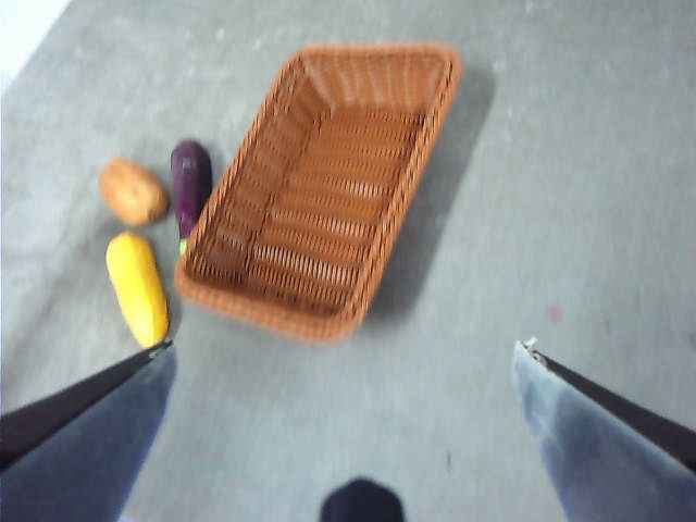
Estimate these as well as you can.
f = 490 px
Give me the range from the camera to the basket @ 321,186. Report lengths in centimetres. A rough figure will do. 50 centimetres
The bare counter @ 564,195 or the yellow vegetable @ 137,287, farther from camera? the yellow vegetable
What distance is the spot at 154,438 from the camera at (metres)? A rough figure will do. 0.10 metres
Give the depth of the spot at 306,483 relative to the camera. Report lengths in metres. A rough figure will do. 0.38 metres
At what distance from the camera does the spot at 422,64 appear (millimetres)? 453 millimetres
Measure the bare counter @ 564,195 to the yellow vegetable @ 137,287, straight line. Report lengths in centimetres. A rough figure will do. 41 centimetres
